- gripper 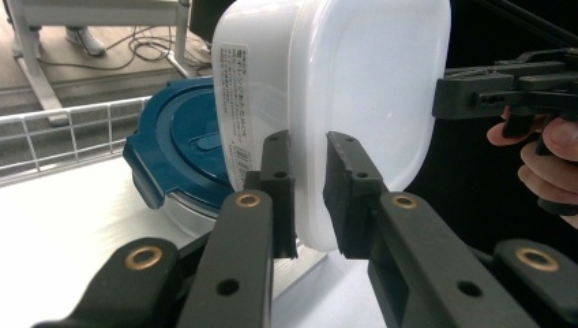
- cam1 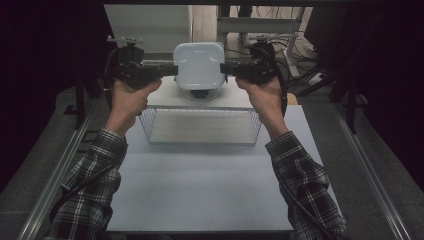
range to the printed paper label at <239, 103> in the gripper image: 5.8 inches
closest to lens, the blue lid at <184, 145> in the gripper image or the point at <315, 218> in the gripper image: The point at <315, 218> in the gripper image
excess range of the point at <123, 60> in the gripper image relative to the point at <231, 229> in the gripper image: 66.9 inches
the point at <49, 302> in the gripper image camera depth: 12.5 inches
